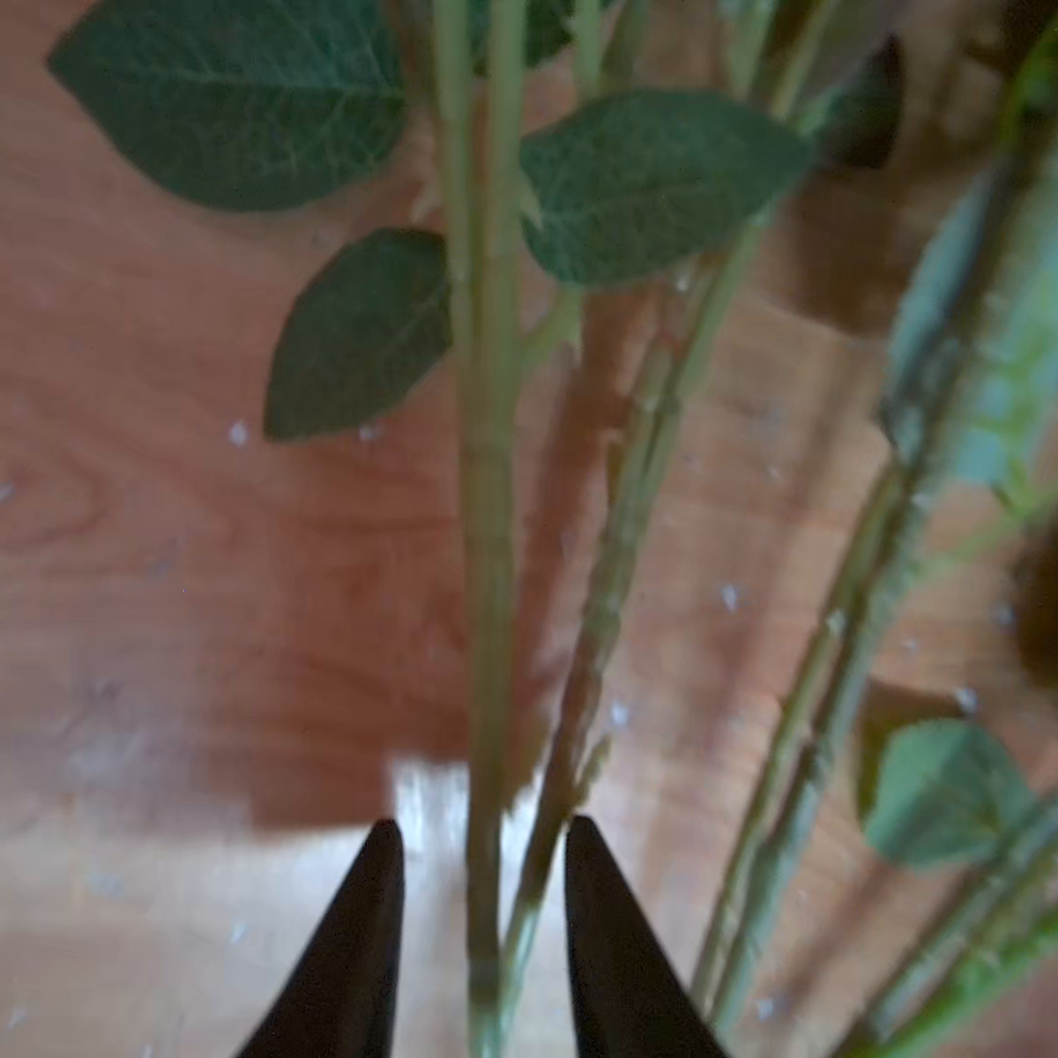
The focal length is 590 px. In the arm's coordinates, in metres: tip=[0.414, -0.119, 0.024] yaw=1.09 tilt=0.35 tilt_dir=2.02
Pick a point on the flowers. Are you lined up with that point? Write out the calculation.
Flowers: at (488, 549)
Spot straight below the gripper: (459, 804)
Error right in the picture ~ 0.006 m
Error up in the picture ~ 0.043 m
Picture right, in the arm's axes = (cos(yaw), sin(yaw)) = (cos(1.09), sin(1.09)) = (0.462, 0.887)
Picture up, in the arm's axes = (-sin(yaw), cos(yaw)) = (-0.887, 0.462)
Move = error right * picture right + error up * picture up = 0.006 * (0.462, 0.887) + 0.043 * (-0.887, 0.462) = (-0.035, 0.025) m
Goal = tip + move = (0.414, -0.119) + (-0.035, 0.025) = (0.379, -0.094) m
Distance to move = sqrt((-0.035)**2 + 0.025**2) = 0.043 m
Lined up (within 0.02 m)? 0.043 >= 0.02, so no
